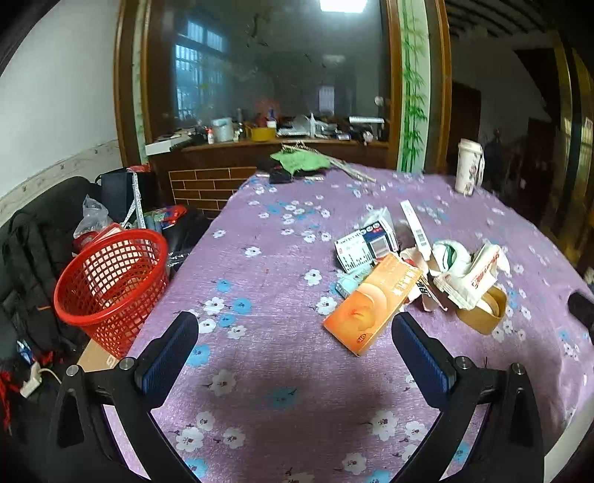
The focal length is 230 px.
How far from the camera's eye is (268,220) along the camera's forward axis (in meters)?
0.430

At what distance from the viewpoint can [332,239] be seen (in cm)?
36.9

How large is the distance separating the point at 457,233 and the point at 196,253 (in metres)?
0.499

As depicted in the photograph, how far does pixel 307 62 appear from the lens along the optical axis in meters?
0.806

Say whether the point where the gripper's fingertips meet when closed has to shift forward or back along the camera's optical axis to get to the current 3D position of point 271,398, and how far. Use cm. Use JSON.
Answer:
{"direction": "forward", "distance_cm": 2.9}

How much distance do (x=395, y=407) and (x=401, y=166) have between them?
1149mm

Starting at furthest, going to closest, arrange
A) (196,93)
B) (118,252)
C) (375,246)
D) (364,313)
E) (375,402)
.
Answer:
(196,93) → (118,252) → (375,246) → (364,313) → (375,402)

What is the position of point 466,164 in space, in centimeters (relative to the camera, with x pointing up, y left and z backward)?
(26.6, -55.4, -54.8)

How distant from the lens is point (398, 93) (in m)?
0.730

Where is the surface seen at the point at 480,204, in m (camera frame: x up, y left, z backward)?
(0.132, -0.578, -0.529)

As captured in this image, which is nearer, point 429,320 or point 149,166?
point 429,320

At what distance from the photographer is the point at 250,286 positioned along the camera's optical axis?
278 mm

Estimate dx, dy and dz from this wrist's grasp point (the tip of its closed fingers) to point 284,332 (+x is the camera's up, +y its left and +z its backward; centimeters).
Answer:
(-5.1, 1.1, -8.8)

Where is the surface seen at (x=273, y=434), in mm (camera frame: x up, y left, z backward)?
(-144, 17, -132)

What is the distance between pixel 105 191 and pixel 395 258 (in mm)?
1213

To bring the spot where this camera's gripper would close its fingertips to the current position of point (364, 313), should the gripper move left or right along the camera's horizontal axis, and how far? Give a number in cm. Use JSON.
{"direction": "right", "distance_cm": 6.3}

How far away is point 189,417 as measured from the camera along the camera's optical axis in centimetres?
13.5

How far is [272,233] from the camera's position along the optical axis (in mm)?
386

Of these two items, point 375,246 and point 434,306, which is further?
point 375,246

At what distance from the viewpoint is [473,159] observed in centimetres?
52.4

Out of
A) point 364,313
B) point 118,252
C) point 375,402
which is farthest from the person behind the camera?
point 118,252

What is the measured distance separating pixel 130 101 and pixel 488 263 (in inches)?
66.80

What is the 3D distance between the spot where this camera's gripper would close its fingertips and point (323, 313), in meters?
0.120

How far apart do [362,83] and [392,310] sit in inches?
42.17

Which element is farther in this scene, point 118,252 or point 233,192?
point 233,192

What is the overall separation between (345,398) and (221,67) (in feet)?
4.350

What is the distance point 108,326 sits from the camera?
0.618ft
